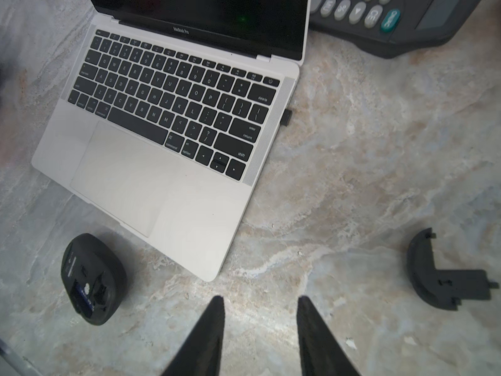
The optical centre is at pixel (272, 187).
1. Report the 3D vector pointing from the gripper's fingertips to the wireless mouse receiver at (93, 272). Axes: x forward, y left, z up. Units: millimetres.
(114, 169, -27)
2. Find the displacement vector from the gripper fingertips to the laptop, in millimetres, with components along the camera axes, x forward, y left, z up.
(147, 119, 107)
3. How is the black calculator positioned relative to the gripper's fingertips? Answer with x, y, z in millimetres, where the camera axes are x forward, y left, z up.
(77, -105, 173)
